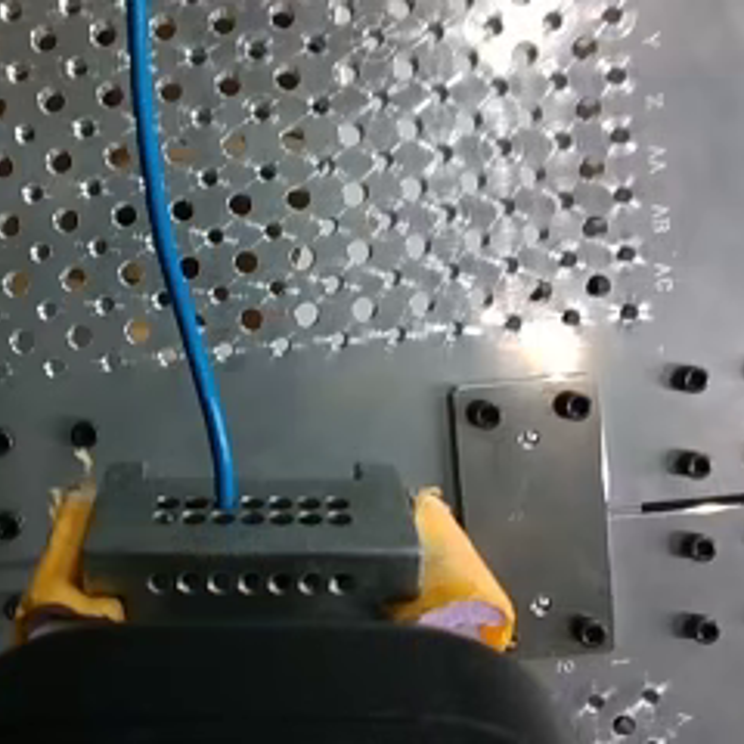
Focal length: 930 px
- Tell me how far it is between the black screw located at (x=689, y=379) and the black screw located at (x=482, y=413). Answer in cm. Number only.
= 7.3
